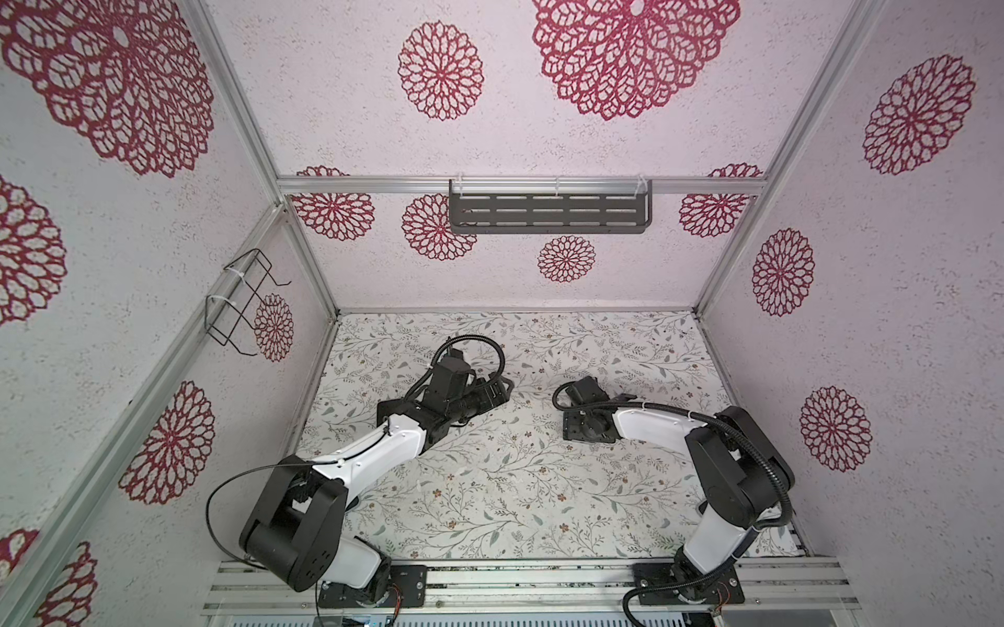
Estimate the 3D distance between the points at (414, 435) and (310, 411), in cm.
55.7
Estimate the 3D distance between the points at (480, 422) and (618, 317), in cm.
56.1
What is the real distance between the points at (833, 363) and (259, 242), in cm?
124.7
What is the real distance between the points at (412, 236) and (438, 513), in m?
0.72
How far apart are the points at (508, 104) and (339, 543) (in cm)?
85.7
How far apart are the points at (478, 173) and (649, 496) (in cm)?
84.7
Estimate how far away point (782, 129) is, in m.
0.86
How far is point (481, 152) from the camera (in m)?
0.90
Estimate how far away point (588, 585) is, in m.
0.77
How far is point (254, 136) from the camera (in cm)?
83.6
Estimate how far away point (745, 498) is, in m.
0.47
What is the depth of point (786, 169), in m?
0.90
